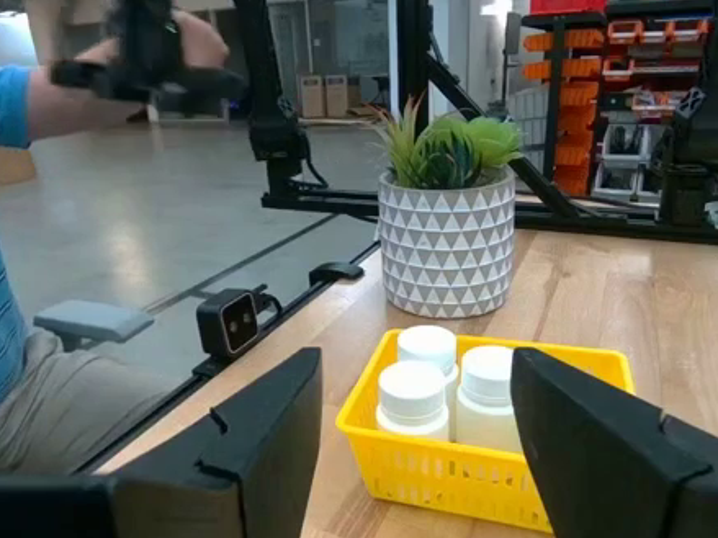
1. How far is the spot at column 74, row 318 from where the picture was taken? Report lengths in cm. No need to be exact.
Close to 70 centimeters.
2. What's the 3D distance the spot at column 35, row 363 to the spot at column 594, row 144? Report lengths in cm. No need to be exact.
About 248 centimeters, straight-line.
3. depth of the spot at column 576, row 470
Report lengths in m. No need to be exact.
It's roughly 0.08 meters from the lens.
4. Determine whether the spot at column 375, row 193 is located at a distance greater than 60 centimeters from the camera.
yes
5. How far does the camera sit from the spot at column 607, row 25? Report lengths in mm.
2490 millimeters.
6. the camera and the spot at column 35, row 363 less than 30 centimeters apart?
no
